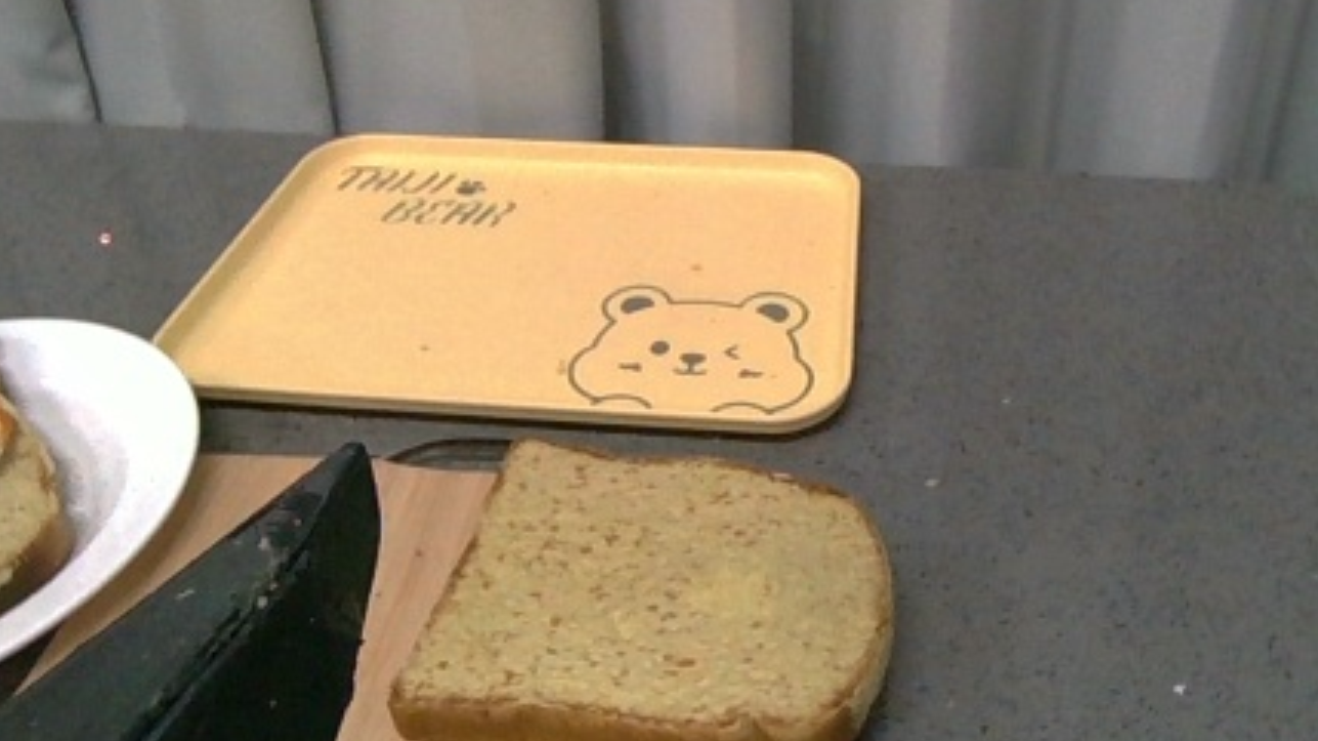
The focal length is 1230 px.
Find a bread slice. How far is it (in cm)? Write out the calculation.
Position in the image: (640, 610)
Edge pixels: (449, 587), (889, 634)
Apparent span = √((889 - 449)² + (634 - 587)²) = 443 px
Physical span ≈ 14.1 cm
Depth = focal length · physical span / apparent span = 1230 · 14.1 / 443 = 39.1 cm
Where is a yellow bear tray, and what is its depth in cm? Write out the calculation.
Position in the image: (579, 281)
Edge pixels: (213, 265), (855, 296)
Apparent span = √((855 - 213)² + (296 - 265)²) = 643 px
Physical span ≈ 31.6 cm
Depth = focal length · physical span / apparent span = 1230 · 31.6 / 643 = 60.4 cm
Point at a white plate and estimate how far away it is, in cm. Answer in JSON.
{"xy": [115, 410], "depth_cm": 48.2}
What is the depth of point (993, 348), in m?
0.557
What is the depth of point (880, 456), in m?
0.496
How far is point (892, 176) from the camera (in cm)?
70.6
